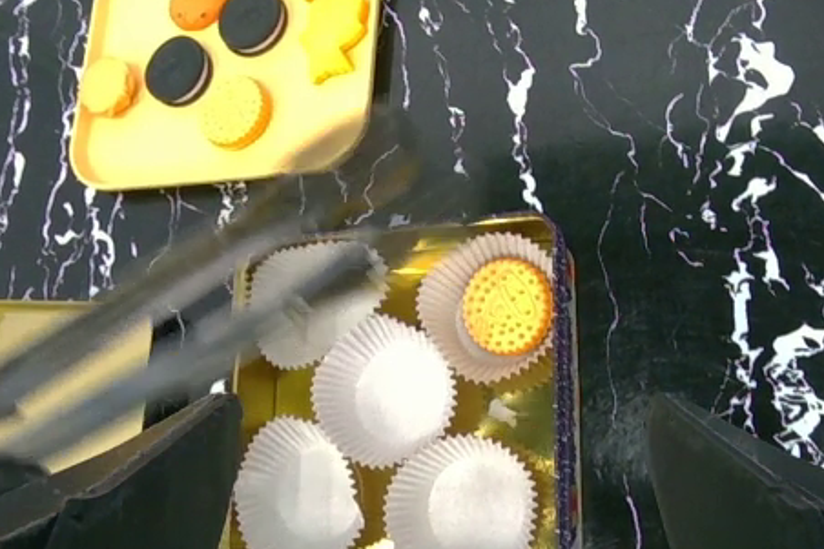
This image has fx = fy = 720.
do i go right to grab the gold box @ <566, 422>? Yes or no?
Yes.

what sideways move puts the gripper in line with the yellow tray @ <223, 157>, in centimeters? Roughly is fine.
Maybe 14 cm left.

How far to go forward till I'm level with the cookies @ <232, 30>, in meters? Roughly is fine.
The cookies @ <232, 30> is 0.36 m ahead.

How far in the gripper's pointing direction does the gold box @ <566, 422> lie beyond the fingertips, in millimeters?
85 mm in the pointing direction.

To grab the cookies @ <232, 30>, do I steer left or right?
Hmm, left.

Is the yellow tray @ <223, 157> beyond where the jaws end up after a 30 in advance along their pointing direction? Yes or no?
No.

